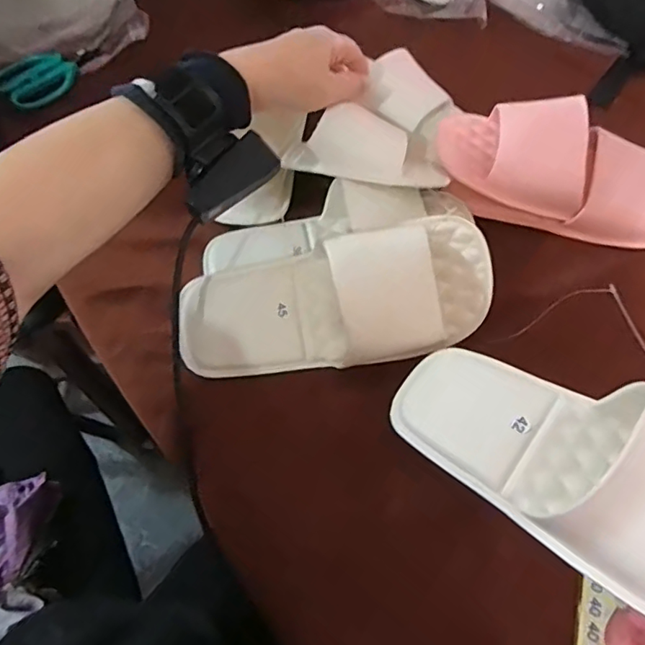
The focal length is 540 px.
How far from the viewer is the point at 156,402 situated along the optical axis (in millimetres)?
405

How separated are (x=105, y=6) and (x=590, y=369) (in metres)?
0.68

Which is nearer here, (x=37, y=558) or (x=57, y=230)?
(x=57, y=230)

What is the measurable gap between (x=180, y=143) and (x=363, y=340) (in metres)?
0.18

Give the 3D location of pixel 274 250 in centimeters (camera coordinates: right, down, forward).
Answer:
(-4.1, -6.3, 46.7)

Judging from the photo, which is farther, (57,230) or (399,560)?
(399,560)

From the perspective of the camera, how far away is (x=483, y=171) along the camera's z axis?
18.25 inches

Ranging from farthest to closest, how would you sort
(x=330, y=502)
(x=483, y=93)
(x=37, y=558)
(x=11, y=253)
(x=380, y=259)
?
(x=37, y=558) → (x=483, y=93) → (x=330, y=502) → (x=380, y=259) → (x=11, y=253)

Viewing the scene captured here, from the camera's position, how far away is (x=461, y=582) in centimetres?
37.7

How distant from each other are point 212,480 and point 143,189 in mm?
209

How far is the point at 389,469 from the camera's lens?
0.41 metres

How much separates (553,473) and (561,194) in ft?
0.84

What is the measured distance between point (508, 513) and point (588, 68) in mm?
545

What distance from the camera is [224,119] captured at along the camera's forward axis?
0.36 m

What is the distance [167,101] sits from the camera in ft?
1.10

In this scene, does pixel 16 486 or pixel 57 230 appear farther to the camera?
pixel 16 486

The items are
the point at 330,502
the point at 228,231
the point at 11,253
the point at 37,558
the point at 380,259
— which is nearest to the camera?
the point at 11,253

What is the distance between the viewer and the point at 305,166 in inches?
17.48

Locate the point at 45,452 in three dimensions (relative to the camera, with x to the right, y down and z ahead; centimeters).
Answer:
(-43.2, 20.2, 86.0)

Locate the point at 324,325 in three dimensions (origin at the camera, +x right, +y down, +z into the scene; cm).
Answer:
(0.2, 0.2, 40.7)

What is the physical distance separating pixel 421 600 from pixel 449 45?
591mm

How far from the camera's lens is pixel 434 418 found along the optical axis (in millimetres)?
350

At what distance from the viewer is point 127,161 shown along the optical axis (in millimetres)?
328
